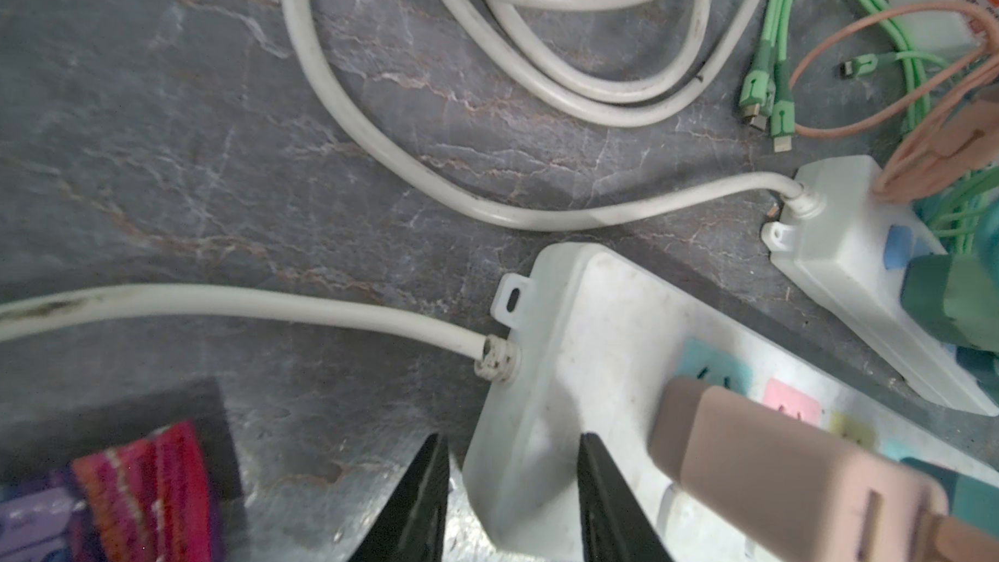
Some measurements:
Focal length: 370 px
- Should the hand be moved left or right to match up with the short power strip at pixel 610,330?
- right
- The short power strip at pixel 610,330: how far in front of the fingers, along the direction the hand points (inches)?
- 0.7 inches
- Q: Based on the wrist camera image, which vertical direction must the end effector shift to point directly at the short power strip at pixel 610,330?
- up
